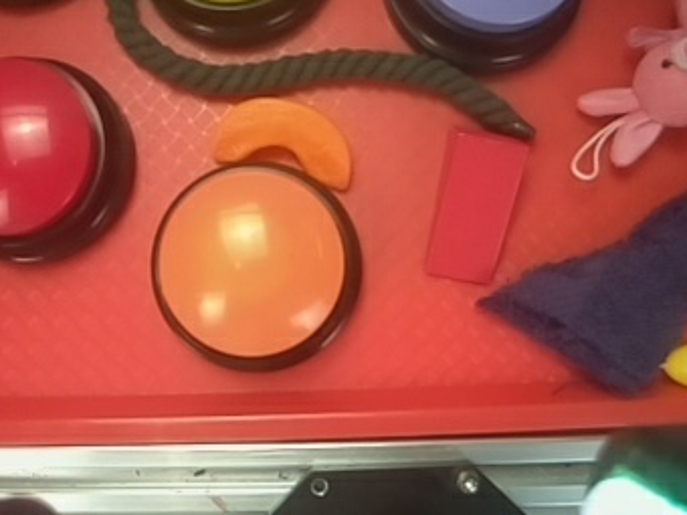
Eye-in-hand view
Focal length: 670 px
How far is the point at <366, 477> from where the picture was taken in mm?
269
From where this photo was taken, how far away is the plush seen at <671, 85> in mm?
274
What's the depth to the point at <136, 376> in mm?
292
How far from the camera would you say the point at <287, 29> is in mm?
299
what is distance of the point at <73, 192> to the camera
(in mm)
271
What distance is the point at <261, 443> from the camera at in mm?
288
